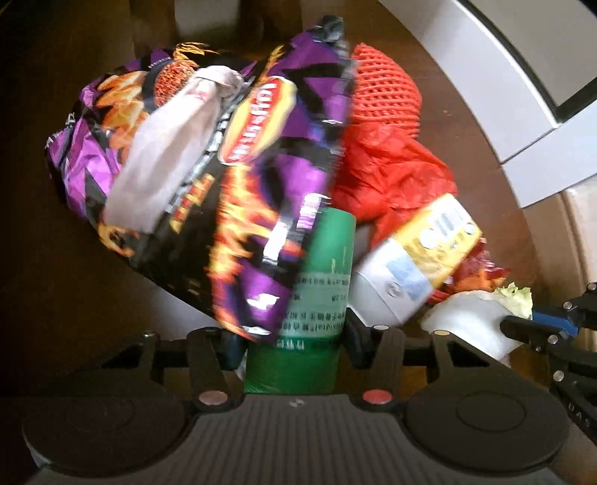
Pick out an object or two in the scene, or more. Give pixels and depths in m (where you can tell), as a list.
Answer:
- purple chip bag (231, 160)
- white tissue (168, 157): 0.147 m
- green bottle (299, 299): 0.111 m

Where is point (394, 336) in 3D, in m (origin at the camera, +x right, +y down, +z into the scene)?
(0.036, 0.032, 0.092)

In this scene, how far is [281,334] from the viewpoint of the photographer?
4.33 inches

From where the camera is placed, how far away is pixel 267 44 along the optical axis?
261mm

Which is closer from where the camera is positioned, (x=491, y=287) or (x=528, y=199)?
(x=491, y=287)

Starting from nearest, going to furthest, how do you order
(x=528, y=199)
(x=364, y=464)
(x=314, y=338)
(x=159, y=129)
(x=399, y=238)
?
(x=364, y=464) < (x=314, y=338) < (x=159, y=129) < (x=399, y=238) < (x=528, y=199)

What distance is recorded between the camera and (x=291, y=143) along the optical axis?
0.12 metres

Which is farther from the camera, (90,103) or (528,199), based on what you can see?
(528,199)

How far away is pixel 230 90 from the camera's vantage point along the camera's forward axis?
16.4 cm

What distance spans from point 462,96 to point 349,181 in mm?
253

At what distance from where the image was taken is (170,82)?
0.540ft

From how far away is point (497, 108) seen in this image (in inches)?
9.09

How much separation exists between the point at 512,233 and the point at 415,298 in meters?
0.18

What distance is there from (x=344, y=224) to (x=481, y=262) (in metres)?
0.14

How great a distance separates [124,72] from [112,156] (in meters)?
0.08

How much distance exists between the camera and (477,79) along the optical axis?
0.783 ft

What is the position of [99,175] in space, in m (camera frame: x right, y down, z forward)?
(-0.130, -0.048, 0.149)

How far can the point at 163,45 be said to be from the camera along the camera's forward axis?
210mm
